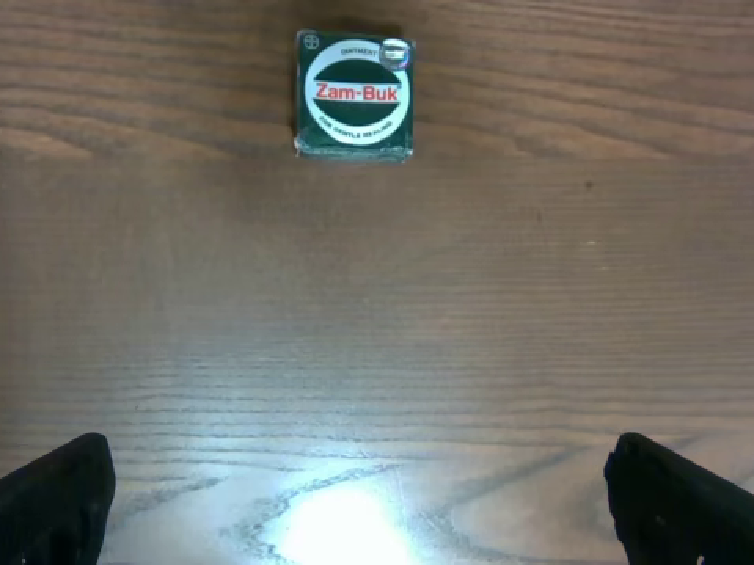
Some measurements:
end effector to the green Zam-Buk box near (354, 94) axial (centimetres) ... 21.6
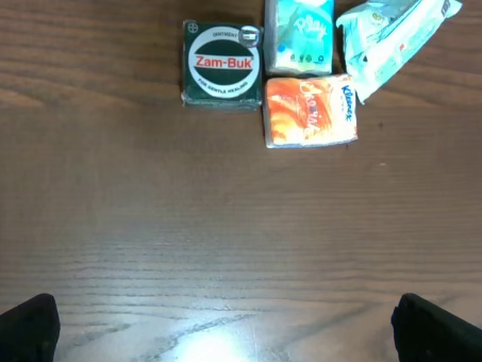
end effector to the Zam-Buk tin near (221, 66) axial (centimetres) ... 21.4
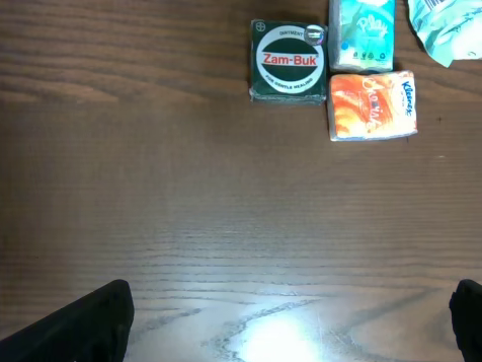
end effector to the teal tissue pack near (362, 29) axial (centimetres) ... 22.5
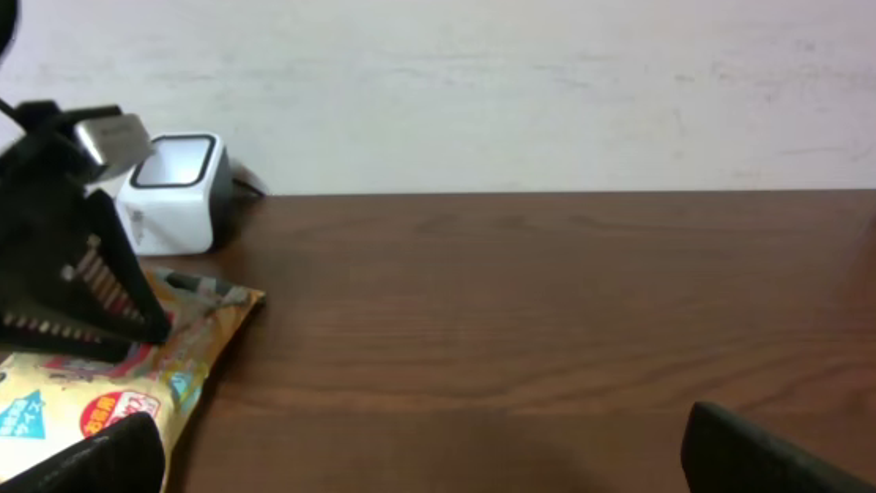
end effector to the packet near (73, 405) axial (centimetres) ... 15.4
